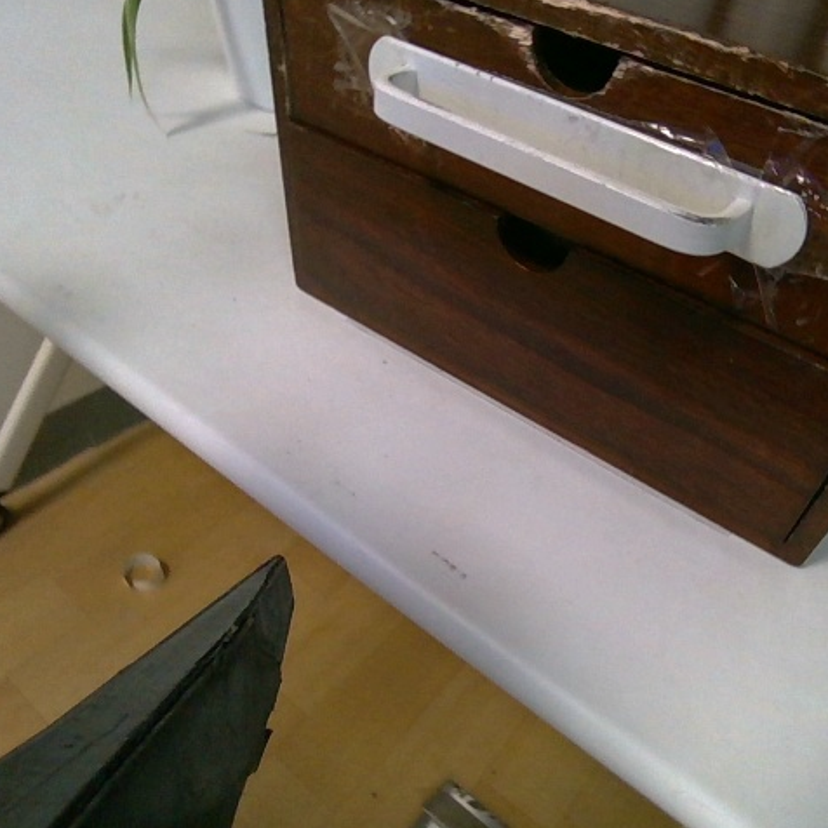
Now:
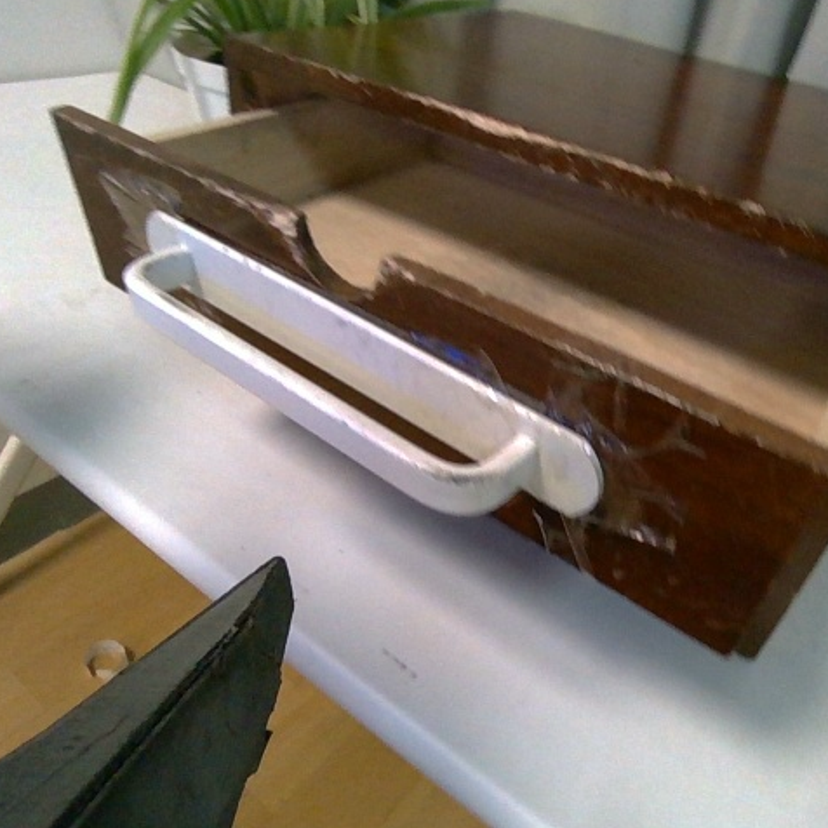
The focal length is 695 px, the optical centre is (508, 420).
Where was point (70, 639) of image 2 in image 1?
[106, 552]
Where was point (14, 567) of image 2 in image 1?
[49, 484]
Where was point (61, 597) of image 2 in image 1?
[96, 512]
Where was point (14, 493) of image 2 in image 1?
[44, 412]
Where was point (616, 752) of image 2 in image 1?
[664, 649]
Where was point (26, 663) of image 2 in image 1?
[67, 574]
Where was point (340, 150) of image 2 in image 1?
hidden
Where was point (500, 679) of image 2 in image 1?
[547, 579]
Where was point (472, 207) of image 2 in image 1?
hidden
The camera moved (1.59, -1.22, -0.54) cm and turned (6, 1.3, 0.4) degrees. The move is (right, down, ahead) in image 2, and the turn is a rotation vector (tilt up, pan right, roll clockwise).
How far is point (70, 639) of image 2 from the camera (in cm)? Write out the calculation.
Same point in image 1: (106, 552)
Lens distortion: small
Without the rotation = (106, 552) rotated by (-6, -1.3, -0.4) degrees = (75, 635)
Disparity in x = 75 - 70 = 5 px, too small to triangulate
Depth ~ 125.0 cm
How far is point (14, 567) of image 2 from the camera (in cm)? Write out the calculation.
Same point in image 1: (49, 484)
Lens distortion: small
Without the rotation = (49, 484) rotated by (-6, -1.3, -0.4) degrees = (19, 563)
Disparity in x = 19 - 14 = 5 px, too small to triangulate
Depth ~ 135.7 cm
